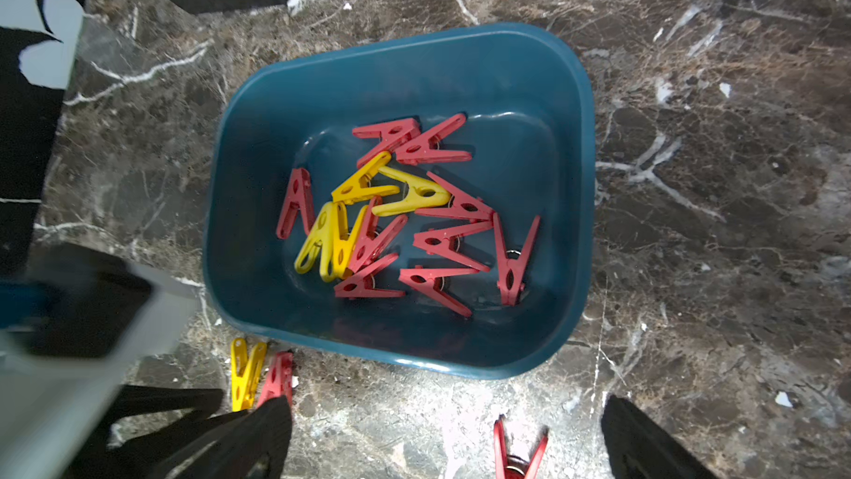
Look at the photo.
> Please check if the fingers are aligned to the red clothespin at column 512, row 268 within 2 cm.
No.
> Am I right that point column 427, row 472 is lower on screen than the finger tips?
Yes.
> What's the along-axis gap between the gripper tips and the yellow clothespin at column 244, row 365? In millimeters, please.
133 mm.
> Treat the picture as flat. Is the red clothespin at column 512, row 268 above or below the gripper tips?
Above.
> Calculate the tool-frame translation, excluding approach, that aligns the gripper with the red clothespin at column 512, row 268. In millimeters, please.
42 mm to the right, 20 mm down.
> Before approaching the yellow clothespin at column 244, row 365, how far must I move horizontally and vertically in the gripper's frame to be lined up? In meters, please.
0.176 m to the left, 0.134 m down.
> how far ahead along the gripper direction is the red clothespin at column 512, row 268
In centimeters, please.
10.5 cm.
